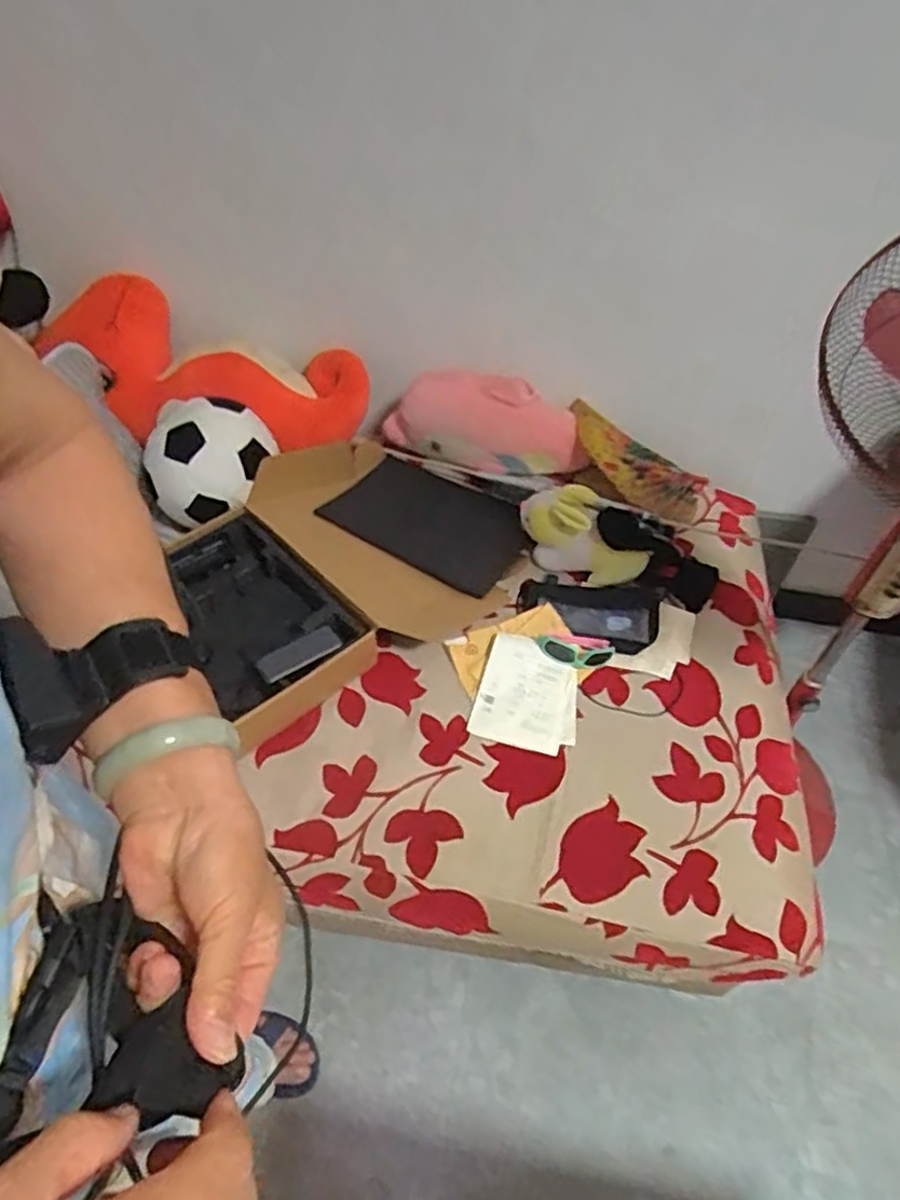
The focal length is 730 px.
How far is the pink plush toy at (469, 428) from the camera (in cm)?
139.3
